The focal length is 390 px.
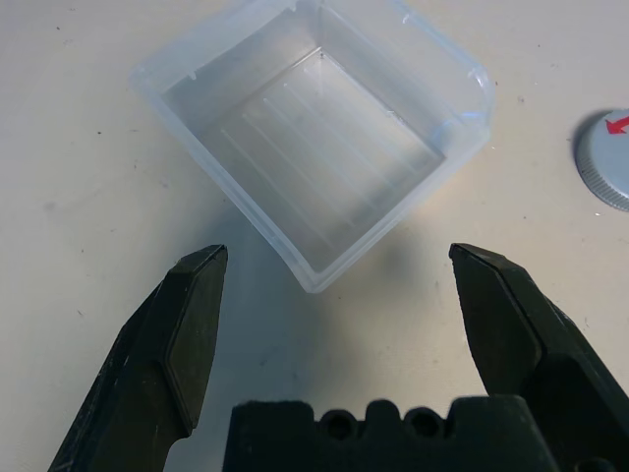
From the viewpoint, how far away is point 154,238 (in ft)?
0.597

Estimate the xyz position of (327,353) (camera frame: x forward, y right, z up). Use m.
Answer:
(0.165, 0.010, -0.050)

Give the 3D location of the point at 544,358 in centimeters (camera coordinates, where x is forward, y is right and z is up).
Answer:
(7.6, 4.8, -2.5)

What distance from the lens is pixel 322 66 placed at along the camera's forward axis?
21.0cm

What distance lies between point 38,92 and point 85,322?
13.1cm

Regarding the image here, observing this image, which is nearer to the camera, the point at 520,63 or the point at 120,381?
the point at 120,381

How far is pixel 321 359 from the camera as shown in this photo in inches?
6.47

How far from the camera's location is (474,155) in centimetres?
18.6

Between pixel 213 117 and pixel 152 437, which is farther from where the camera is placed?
pixel 213 117

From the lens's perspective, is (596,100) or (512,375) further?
(596,100)

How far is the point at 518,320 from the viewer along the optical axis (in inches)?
3.39

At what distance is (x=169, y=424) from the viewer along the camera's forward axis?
83 millimetres

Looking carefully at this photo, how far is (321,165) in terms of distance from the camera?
0.636ft

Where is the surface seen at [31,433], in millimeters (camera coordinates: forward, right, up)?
(155, -108, -79)

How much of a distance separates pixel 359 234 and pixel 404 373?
0.062m

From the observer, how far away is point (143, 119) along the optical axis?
20.4 centimetres

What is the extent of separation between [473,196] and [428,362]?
0.082 metres

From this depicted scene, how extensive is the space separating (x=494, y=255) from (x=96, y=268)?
16.4cm

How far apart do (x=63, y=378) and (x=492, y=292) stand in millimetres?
168

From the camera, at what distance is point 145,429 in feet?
0.247

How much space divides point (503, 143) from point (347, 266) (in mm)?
106
